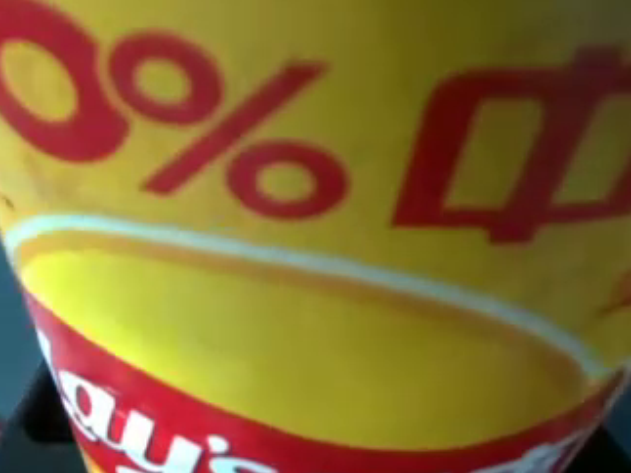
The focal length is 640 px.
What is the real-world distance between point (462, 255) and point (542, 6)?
0.054ft

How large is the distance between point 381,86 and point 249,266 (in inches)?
0.62

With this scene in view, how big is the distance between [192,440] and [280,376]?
1.3cm

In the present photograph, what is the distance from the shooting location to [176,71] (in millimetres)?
38

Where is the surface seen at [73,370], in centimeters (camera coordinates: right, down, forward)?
(-2.3, 1.3, 5.9)

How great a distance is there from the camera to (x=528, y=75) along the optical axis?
0.038 metres

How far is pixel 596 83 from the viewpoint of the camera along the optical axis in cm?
3.9

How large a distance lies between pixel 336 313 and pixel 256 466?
0.80 inches

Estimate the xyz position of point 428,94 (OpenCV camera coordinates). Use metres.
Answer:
(0.006, -0.008, 0.038)

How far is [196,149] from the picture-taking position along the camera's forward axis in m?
0.041

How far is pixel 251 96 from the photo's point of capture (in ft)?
0.126

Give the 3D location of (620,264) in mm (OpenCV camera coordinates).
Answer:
(21, 2, 49)

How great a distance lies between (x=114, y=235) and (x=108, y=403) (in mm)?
21

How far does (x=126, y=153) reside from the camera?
42 millimetres

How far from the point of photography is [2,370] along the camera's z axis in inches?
15.66

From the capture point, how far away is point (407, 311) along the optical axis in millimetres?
48

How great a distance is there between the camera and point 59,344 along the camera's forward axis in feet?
0.190
